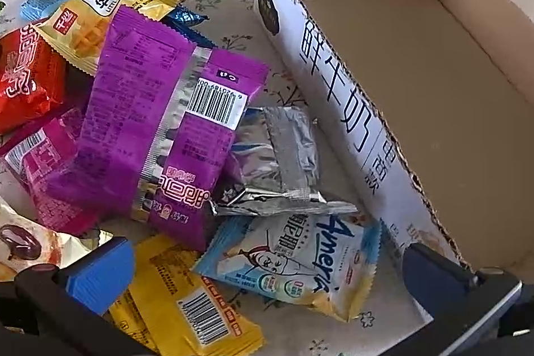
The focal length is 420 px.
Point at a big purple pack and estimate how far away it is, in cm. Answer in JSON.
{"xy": [167, 105], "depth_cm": 20.3}
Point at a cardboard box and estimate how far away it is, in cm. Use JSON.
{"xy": [480, 149], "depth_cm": 27.8}
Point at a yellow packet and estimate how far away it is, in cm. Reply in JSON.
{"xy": [76, 29], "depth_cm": 23.8}
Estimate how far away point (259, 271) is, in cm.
20.0
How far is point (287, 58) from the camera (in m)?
0.298
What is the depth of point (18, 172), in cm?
22.4
